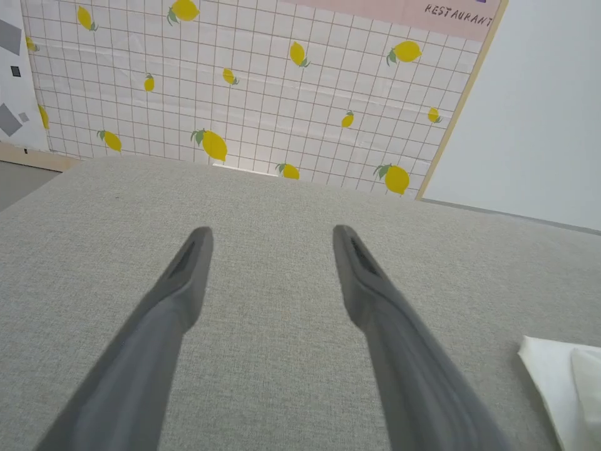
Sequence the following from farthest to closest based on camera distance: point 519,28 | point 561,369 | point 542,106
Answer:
point 542,106
point 519,28
point 561,369

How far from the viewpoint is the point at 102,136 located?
0.929 m

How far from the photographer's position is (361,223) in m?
0.399

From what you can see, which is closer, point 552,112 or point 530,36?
point 530,36

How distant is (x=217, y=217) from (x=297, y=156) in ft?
2.203

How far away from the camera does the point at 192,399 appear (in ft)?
0.616

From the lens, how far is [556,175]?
1.195 m

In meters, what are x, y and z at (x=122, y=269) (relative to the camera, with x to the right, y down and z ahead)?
(-0.156, 0.039, 0.253)

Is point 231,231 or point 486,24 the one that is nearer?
point 231,231

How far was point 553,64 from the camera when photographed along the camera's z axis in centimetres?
98.1

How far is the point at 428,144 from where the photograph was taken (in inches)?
37.75

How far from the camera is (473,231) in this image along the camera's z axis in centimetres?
43.8

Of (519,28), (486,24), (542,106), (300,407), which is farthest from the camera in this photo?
(542,106)

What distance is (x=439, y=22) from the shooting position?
0.792 meters

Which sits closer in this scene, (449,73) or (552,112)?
(449,73)

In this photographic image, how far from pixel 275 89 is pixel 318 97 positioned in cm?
12.6

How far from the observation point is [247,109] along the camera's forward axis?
89.6 cm

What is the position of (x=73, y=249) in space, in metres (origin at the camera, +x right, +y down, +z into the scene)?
(-0.210, 0.023, 0.259)

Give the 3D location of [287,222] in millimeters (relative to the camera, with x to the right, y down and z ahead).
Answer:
(-16, -4, 367)

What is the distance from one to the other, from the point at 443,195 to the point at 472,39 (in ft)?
1.831

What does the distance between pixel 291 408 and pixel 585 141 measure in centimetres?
140.3

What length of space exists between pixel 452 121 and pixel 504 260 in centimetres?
66.1

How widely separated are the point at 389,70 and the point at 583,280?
672 millimetres
